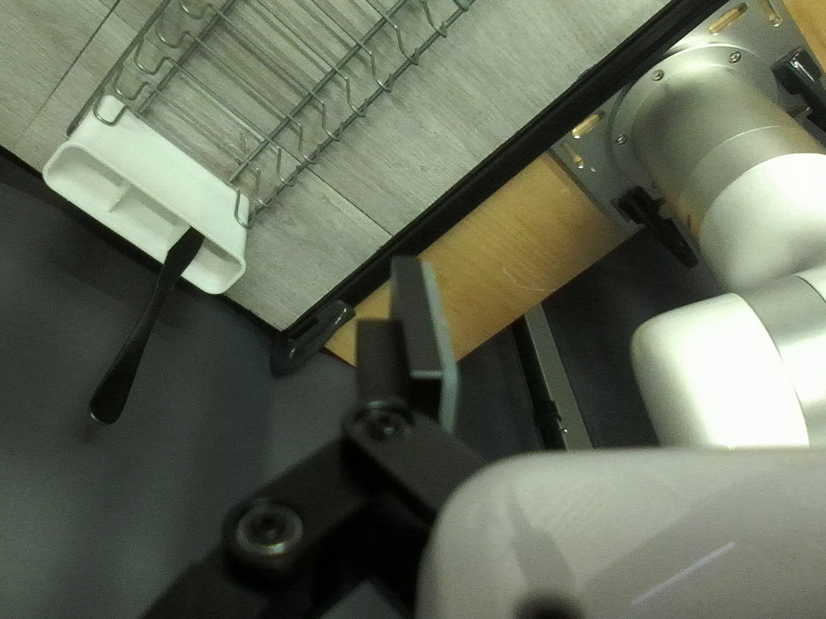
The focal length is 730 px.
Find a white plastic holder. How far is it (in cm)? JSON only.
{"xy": [119, 169], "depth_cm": 51.0}
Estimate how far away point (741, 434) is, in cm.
35.0
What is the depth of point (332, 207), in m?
0.640
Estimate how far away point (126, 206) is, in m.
0.530
